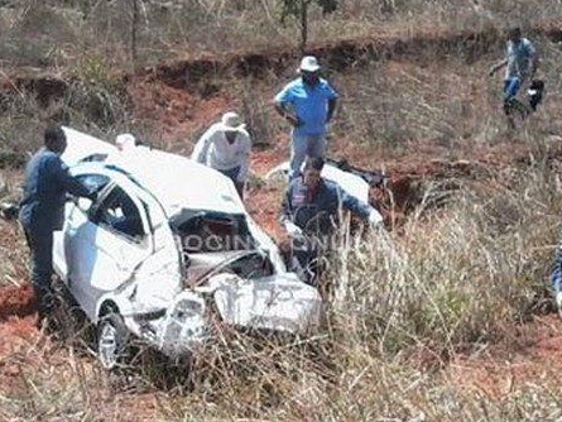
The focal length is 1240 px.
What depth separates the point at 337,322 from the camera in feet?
26.3

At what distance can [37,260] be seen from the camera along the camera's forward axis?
10.5 m

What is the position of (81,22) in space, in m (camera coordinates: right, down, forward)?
(-3.55, -3.36, 22.19)

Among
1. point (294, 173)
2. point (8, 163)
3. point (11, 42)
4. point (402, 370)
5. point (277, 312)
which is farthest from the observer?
point (11, 42)

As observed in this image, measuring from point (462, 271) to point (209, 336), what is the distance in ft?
10.0

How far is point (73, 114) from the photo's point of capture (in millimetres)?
17871

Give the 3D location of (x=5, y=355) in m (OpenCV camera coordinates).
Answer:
(-2.07, 1.09, 9.36)

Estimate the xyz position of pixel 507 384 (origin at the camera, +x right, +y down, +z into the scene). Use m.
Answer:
(1.17, 0.90, 6.44)

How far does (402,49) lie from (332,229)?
12810mm

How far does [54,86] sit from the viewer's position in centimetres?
1894

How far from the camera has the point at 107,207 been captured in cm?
1039

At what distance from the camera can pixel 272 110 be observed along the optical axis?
1900cm

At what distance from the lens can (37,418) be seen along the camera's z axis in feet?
21.7

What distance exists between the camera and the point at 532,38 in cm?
2413

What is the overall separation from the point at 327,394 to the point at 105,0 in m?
17.9

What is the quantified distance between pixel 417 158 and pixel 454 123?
5.57ft

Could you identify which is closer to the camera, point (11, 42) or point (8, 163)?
point (8, 163)

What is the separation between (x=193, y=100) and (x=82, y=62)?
196 cm

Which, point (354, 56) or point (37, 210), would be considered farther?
point (354, 56)

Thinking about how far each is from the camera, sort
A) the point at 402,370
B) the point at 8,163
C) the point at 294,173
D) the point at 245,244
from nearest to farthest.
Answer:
the point at 402,370 → the point at 245,244 → the point at 294,173 → the point at 8,163

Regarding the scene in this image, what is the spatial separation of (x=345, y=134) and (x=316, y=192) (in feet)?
24.7

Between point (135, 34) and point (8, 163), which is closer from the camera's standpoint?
point (8, 163)

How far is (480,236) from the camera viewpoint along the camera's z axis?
1088 centimetres
